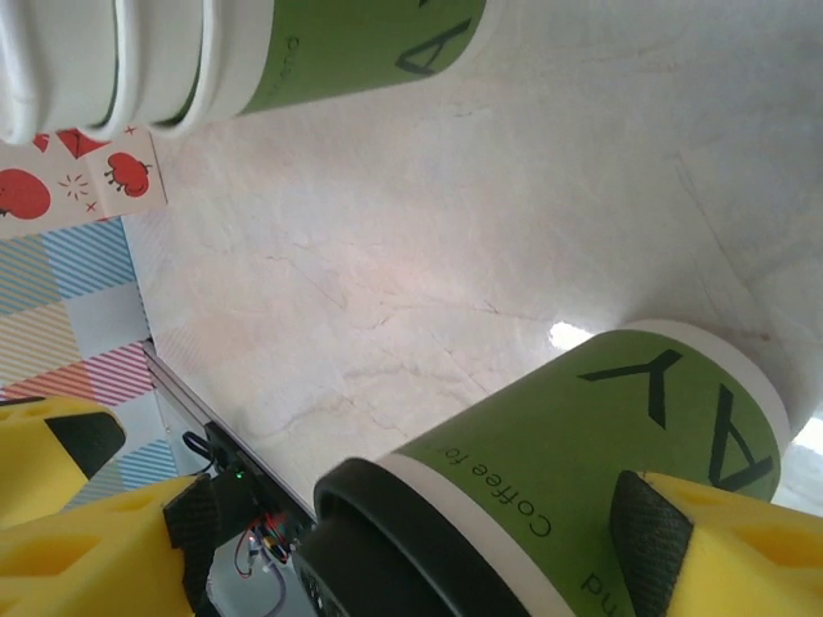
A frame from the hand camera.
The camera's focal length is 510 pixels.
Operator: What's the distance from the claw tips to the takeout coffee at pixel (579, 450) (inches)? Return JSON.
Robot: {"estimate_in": 1.5}
